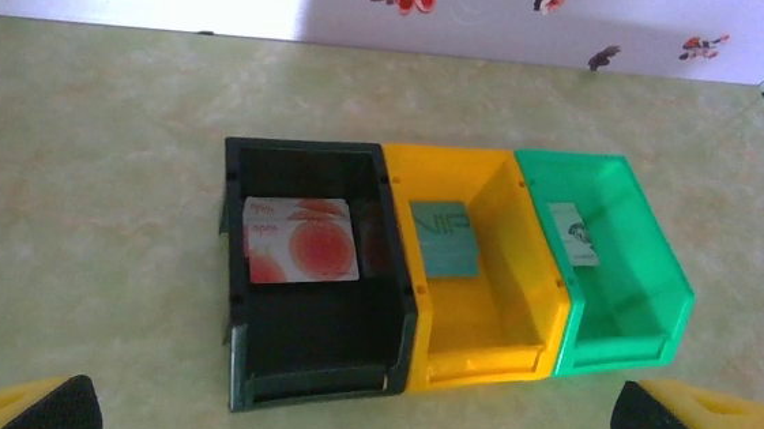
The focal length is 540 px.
Seen from the camera, the red-patterned card at (301, 240) lies at a depth of 429 mm.
From the image, the width of the black bin at (323, 349) is estimated at 119 mm.
Taking depth into account, the credit cards at (444, 239) and the red-patterned card at (301, 240) are 128 mm apart.
